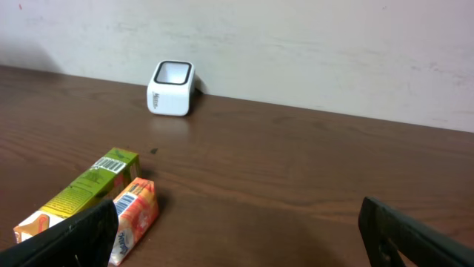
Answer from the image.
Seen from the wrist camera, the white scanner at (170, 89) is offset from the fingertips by 132 mm to the left.
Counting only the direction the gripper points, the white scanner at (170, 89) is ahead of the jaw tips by 404 mm.
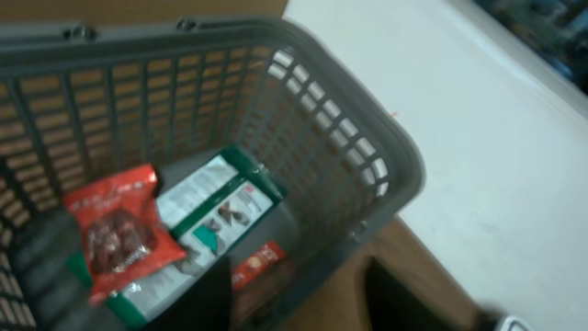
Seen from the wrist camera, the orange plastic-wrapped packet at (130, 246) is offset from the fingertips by 205 mm to the left.
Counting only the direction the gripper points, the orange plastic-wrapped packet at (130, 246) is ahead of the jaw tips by 213 mm.
